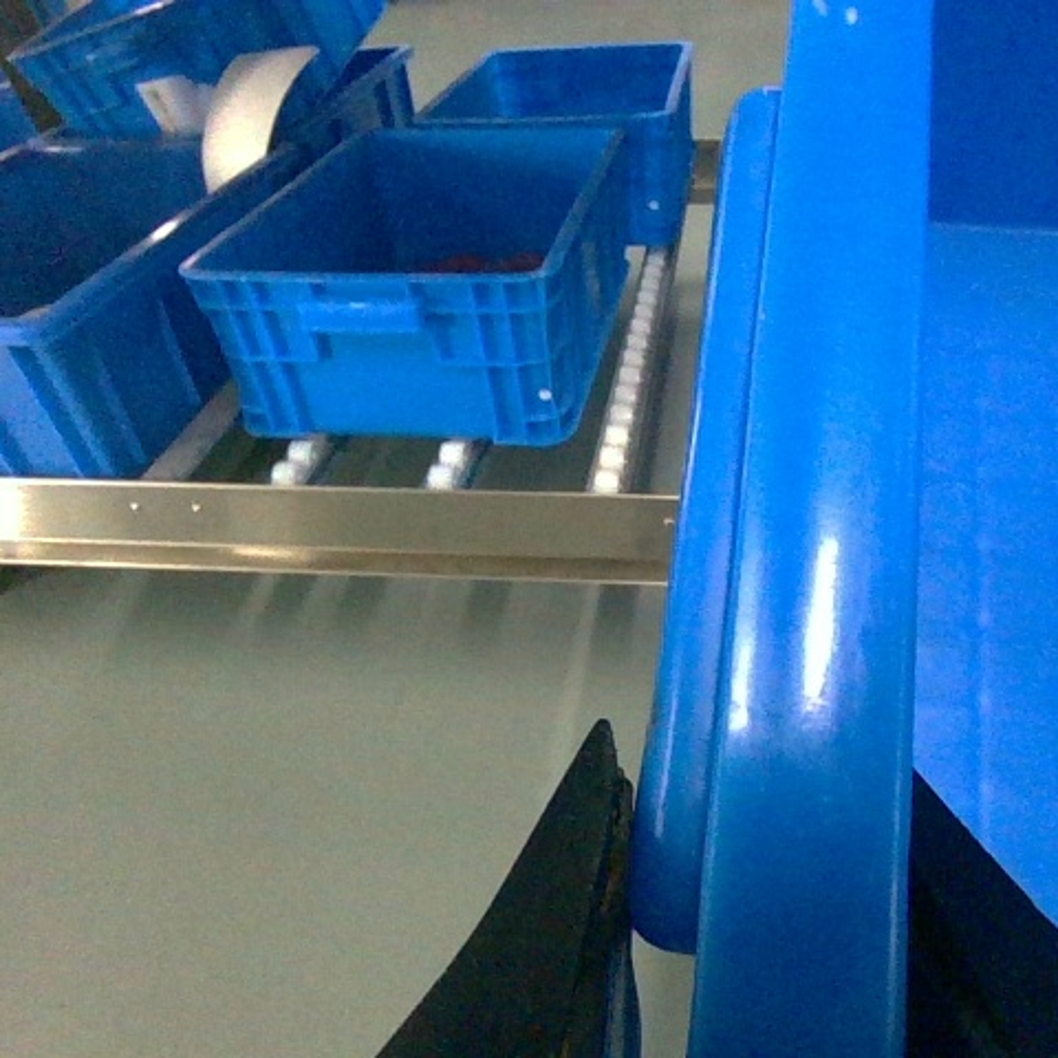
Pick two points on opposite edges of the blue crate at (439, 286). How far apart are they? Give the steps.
Real span: about 40.6 cm
Edge pixels: (192, 286), (620, 286)
Span in the image = 620 - 192 = 428 px
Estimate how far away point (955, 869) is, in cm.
7.1
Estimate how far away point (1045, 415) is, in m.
0.265
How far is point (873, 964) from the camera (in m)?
0.066
